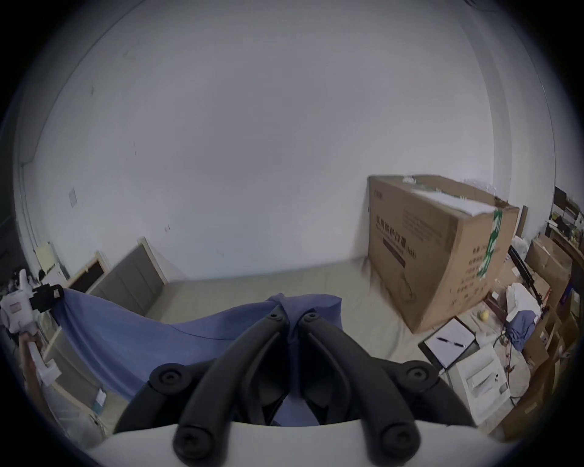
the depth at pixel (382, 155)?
30.6 in

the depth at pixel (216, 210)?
35.5 in

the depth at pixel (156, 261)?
40.9 in

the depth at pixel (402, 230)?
23.7 in

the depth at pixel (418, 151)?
29.3 in

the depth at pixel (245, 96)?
25.5 in

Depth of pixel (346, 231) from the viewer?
38.3 in

